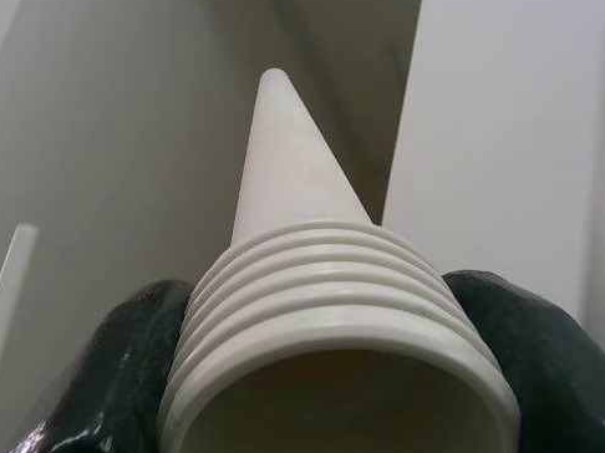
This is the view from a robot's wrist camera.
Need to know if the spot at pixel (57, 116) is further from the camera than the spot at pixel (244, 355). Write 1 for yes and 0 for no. 1
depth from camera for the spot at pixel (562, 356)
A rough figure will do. Approx. 6 cm.
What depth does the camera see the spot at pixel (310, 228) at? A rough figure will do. Approx. 8 cm.
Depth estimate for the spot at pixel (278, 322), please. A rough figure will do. Approx. 6 cm.
